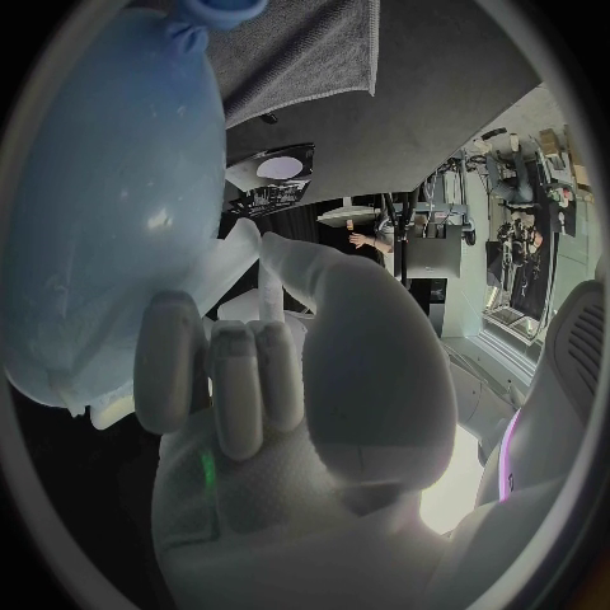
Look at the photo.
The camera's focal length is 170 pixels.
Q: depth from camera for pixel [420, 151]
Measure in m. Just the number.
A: 0.207
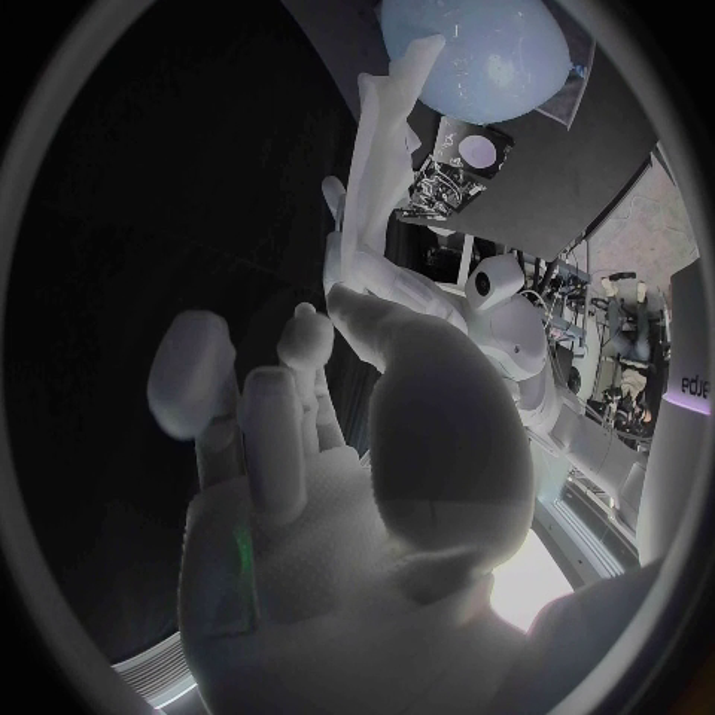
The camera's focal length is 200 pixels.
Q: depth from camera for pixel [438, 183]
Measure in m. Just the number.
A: 0.432
